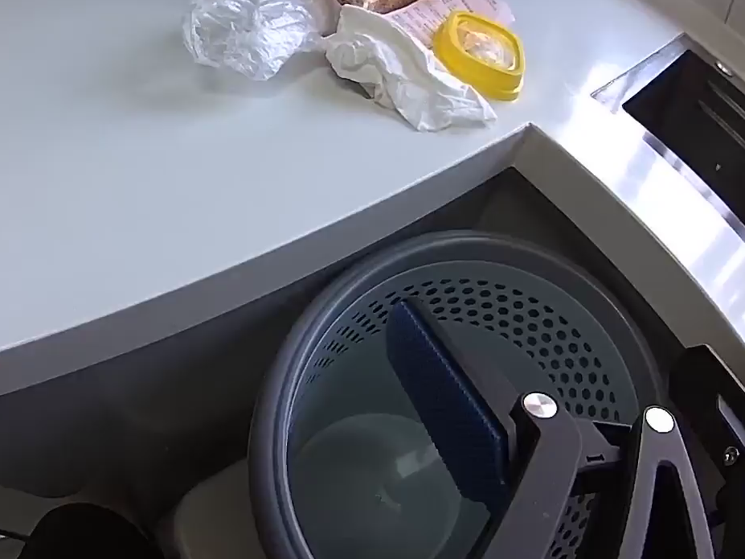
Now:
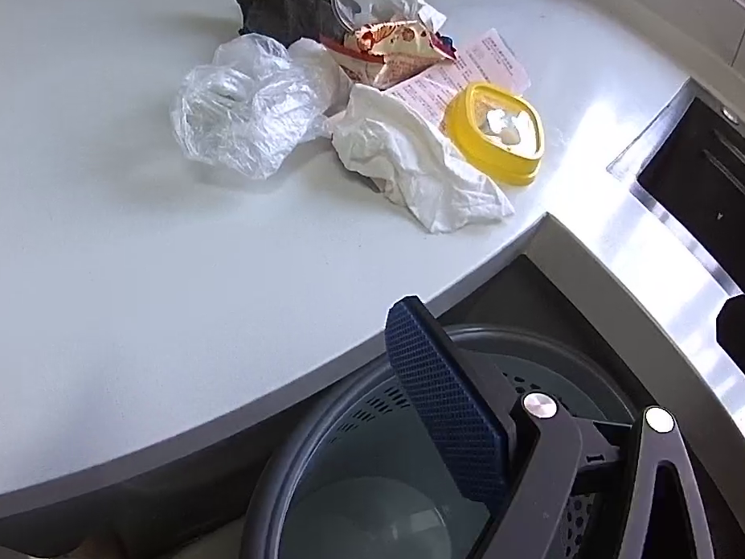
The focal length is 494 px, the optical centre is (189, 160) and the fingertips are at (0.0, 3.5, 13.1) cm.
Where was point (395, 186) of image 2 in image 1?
[383, 90]
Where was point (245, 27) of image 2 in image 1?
out of view
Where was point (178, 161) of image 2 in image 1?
[189, 72]
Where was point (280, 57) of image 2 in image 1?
out of view
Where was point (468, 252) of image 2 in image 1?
[453, 149]
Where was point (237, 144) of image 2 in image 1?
[240, 50]
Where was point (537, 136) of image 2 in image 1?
[518, 57]
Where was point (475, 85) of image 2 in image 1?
[458, 14]
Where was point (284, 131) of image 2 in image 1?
[282, 41]
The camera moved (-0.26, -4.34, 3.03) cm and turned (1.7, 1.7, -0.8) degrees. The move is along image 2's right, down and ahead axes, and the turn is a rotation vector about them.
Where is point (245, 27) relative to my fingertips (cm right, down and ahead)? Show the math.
Same point in image 1: out of view, so can't triangulate
Estimated depth ≈ 35.7 cm
Right of the camera ≈ 4.2 cm
Down from the camera ≈ -9.9 cm
Offset = (right, down, depth) − fingertips = (4.2, -9.9, 35.7) − (0.0, 3.5, 13.1) = (4.2, -13.4, 22.6) cm
Would closing now pinch that exact spot? no
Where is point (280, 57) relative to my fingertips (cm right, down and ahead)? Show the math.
Same point in image 1: out of view, so can't triangulate
Estimated depth ≈ 27.8 cm
Right of the camera = (x − centre x) × depth ÷ focal length = (280 − 189) × 27.8 ÷ 494 = 5.1 cm
Down from the camera = (y − centre y) × depth ÷ focal length = (57 − 160) × 27.8 ÷ 494 = -5.8 cm
Offset = (right, down, depth) − fingertips = (5.1, -5.8, 27.8) − (0.0, 3.5, 13.1) = (5.1, -9.3, 14.7) cm
Would closing now pinch that exact spot? no
